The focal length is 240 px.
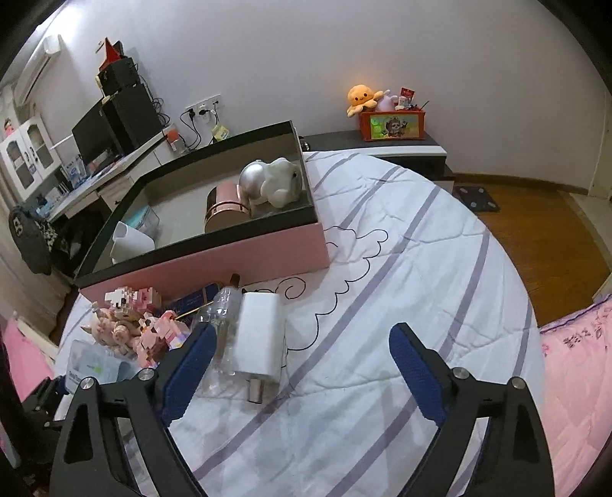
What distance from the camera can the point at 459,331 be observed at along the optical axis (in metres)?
0.12

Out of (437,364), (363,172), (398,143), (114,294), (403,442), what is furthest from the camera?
(398,143)

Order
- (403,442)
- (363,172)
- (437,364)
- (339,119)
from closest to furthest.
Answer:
(437,364)
(403,442)
(363,172)
(339,119)

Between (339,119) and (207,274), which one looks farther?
(339,119)

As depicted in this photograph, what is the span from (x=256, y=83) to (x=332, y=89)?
0.41m

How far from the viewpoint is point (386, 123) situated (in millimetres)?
939

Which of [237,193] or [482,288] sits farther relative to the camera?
[237,193]

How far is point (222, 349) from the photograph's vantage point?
0.425ft

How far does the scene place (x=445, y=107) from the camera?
0.96 m

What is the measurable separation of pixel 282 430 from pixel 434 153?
1.14 m

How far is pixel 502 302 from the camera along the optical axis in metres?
0.12

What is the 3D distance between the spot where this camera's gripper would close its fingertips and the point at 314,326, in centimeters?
2.8

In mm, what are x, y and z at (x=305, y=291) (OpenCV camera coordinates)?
(3, 22, 177)

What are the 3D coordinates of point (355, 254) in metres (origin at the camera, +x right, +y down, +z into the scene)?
(0.044, -0.006, 0.187)

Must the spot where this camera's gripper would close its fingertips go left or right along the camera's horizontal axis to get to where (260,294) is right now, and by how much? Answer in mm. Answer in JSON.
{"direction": "left", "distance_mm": 26}

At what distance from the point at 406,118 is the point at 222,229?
3.759 feet

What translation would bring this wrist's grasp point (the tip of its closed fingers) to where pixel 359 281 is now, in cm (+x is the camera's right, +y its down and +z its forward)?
(4.2, -2.2, 4.1)

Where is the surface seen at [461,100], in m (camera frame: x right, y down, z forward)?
(0.935, -0.949, 0.893)

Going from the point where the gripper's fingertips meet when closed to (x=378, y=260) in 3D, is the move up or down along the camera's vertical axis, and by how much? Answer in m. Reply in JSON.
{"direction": "up", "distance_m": 0.038}

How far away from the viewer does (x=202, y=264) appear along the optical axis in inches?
6.71

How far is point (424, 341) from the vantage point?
12.8 centimetres

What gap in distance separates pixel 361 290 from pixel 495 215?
4.802ft

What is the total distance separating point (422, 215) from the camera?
0.651 feet

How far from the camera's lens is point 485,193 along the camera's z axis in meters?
1.16

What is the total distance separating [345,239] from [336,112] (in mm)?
1221

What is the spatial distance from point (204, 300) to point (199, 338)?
89 mm

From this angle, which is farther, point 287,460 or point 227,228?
point 227,228
